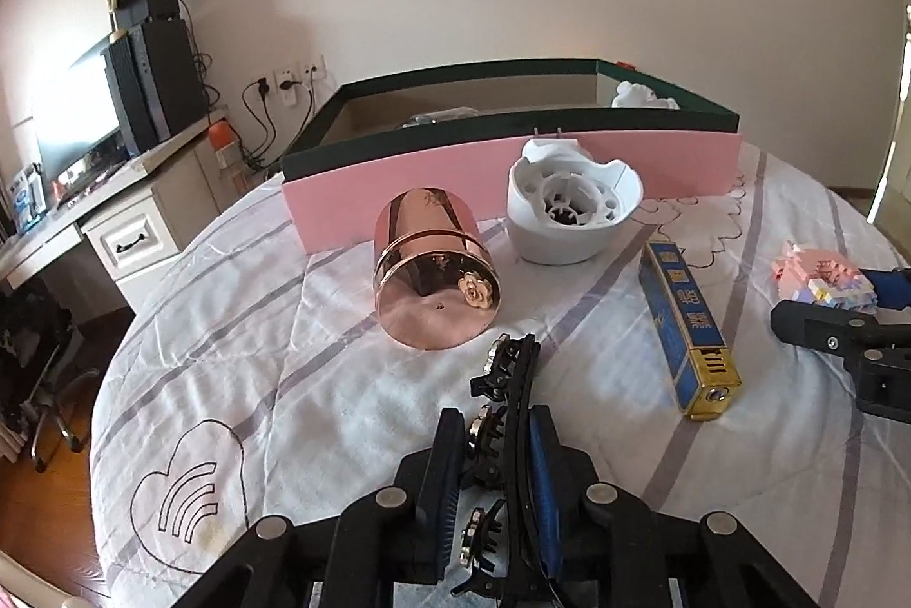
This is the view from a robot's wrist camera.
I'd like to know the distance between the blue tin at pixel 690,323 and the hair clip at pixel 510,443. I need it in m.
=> approx. 0.073 meters
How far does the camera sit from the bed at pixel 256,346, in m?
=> approx. 0.151 meters
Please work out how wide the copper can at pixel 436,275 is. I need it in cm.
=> approx. 4.1 centimeters
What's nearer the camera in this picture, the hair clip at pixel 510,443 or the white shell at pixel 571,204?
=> the hair clip
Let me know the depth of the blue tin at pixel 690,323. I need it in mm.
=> approx. 123 millimeters
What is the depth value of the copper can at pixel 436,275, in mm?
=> approx. 130 millimeters
